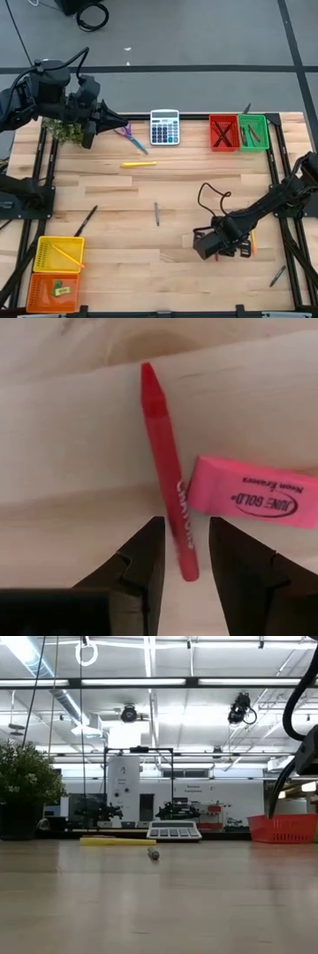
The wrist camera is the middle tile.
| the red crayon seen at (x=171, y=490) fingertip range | 2 centimeters |
